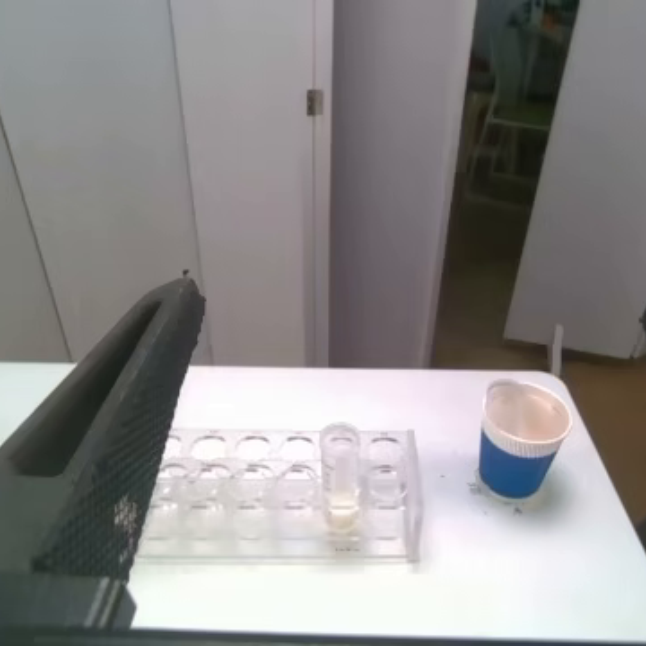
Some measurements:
In camera coordinates, the blue paper cup seen at (524, 410) has a depth of 516 millimetres.
The estimated width of the blue paper cup seen at (524, 410) is 66 millimetres.
The physical length of the blue paper cup seen at (524, 410) comes to roughly 101 millimetres.
